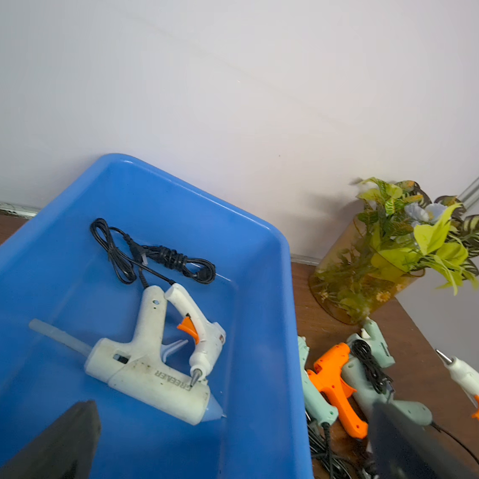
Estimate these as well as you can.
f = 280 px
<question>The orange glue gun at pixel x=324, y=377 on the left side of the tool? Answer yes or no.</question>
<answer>no</answer>
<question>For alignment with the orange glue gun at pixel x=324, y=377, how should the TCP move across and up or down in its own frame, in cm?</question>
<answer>15.0 cm right; 28.0 cm down</answer>
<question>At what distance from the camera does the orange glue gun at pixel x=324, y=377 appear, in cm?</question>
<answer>44.0 cm</answer>
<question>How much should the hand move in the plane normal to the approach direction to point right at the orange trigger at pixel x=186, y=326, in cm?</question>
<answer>5.4 cm left; 16.7 cm down</answer>
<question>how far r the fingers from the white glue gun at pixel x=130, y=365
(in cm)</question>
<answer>24.5 cm</answer>
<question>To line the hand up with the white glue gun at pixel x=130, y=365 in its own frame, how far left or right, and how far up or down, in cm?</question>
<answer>10.5 cm left; 15.7 cm down</answer>
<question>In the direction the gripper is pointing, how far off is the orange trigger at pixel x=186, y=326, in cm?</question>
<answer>22.5 cm</answer>
